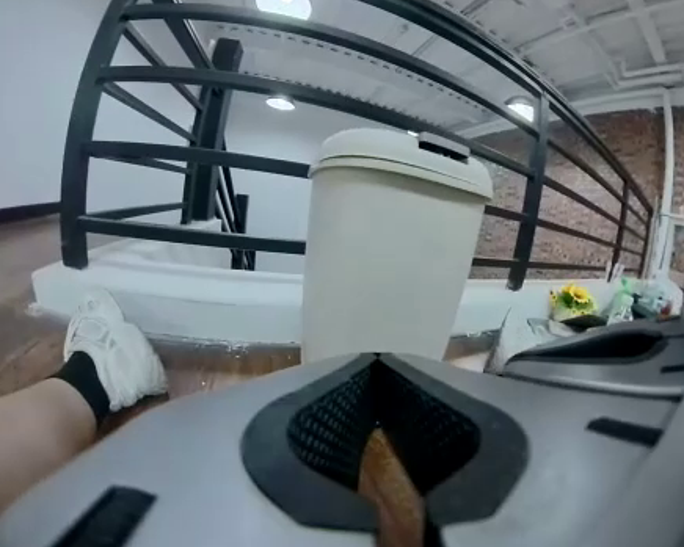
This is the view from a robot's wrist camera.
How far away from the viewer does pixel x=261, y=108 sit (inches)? 125.1 in
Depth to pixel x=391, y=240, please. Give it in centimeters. 22.3 cm
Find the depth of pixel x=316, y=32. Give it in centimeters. 39.6 cm
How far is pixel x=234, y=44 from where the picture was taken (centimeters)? 109.5 cm
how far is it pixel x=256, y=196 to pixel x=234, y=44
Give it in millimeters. 2271 mm
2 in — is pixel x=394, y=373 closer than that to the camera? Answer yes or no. no
